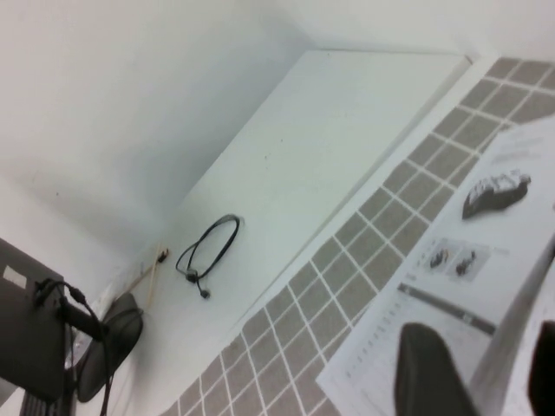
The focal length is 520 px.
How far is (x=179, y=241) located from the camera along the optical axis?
1025 mm

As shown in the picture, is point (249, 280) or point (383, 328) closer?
point (383, 328)

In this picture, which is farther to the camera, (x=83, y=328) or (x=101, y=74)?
(x=101, y=74)

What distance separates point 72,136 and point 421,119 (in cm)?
84.2

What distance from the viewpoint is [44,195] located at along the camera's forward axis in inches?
48.93

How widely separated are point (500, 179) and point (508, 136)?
2.70 inches

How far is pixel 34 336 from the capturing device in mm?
760

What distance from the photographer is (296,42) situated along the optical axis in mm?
1169

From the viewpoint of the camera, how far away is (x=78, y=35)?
3.579ft

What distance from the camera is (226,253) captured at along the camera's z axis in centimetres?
81.9

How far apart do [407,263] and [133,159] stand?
90.3 cm

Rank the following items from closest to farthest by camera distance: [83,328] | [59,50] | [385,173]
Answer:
[385,173] → [83,328] → [59,50]

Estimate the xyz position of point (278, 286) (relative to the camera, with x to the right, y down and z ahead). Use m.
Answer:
(0.007, 0.079, 0.638)

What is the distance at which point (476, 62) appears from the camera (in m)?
0.61

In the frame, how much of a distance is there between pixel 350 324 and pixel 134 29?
0.87 meters

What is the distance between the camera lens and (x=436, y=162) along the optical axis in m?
0.55

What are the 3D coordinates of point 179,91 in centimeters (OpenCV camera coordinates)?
(-21.0, -29.6, 118.1)

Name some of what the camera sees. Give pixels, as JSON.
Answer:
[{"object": "black cable", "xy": [208, 251]}]
